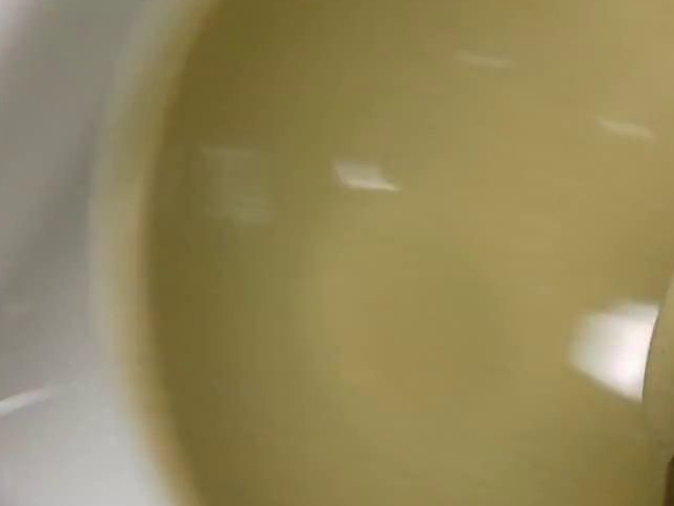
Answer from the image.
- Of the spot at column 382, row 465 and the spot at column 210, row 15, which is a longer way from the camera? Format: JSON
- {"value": "spot at column 382, row 465"}
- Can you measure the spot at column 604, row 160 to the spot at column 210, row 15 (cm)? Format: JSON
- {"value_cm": 13.5}
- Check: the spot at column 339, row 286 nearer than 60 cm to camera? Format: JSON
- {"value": true}
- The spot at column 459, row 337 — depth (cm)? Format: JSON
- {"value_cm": 29.2}
